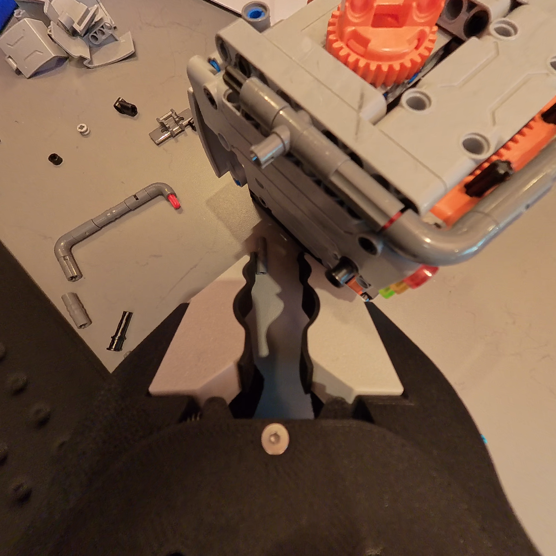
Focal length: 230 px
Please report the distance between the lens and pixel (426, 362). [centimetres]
7.0cm
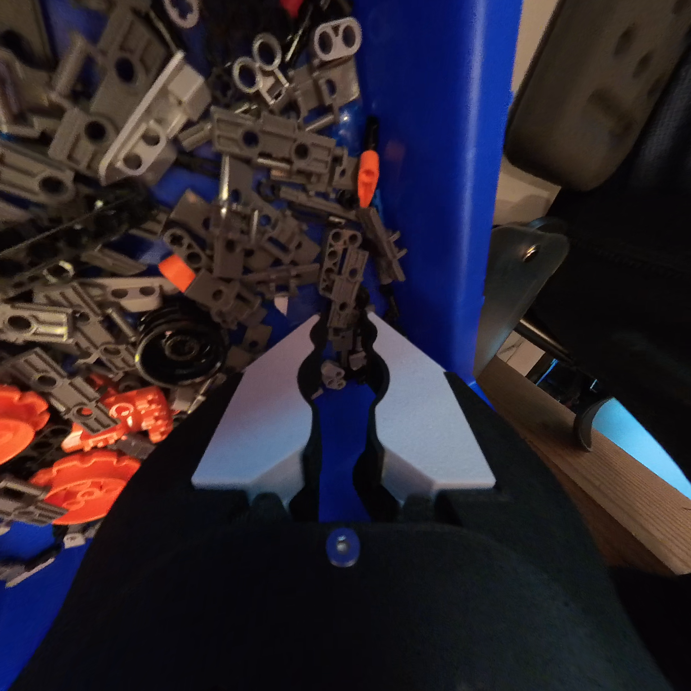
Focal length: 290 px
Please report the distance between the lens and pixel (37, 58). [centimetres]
6.4cm
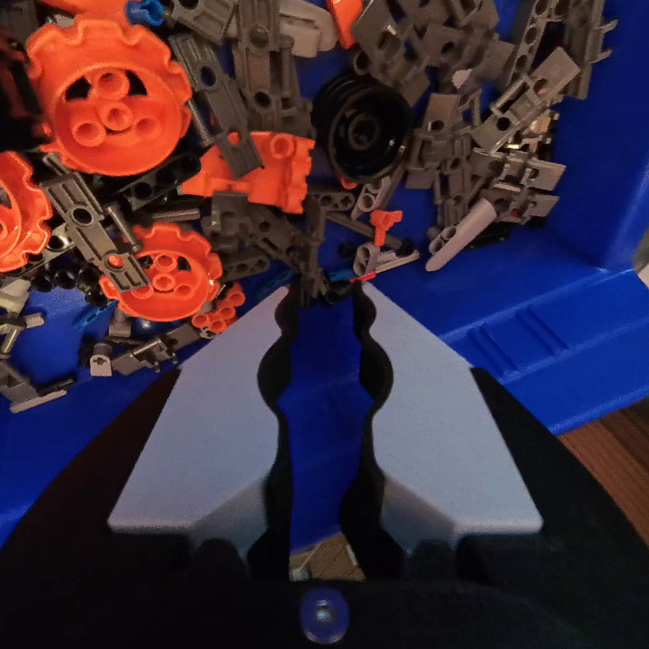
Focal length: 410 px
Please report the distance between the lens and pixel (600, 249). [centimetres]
17.7cm
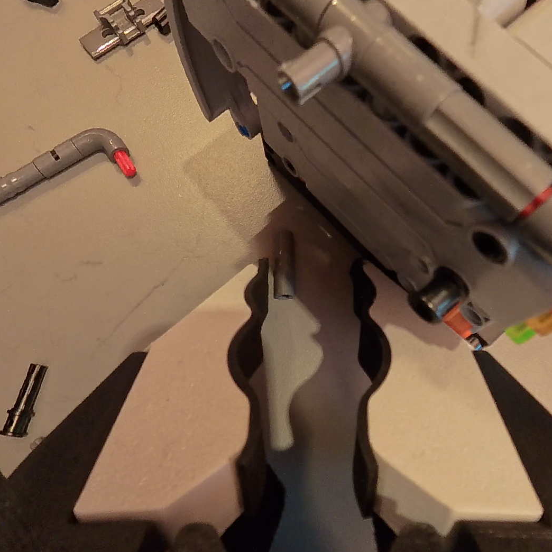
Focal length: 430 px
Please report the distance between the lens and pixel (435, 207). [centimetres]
6.7cm
